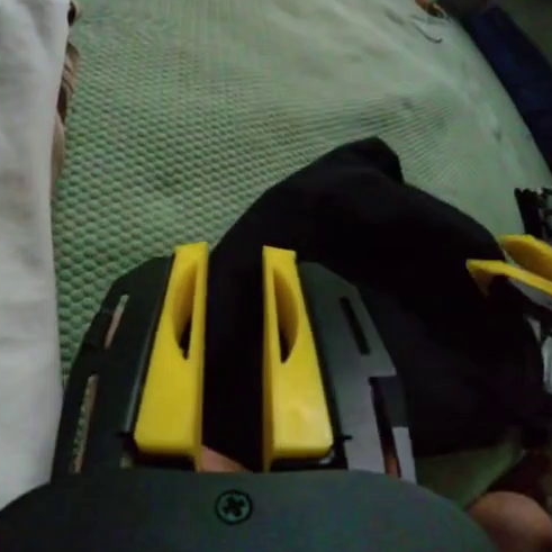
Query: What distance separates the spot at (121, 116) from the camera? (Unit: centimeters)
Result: About 20 centimeters
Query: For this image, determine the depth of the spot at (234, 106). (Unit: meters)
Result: About 0.26 meters
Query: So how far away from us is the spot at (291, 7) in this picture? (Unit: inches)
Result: About 15 inches
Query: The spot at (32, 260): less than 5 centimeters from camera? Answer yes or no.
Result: No
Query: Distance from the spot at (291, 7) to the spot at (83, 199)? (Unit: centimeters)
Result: About 44 centimeters
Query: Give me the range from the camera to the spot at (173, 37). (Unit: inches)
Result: About 10 inches
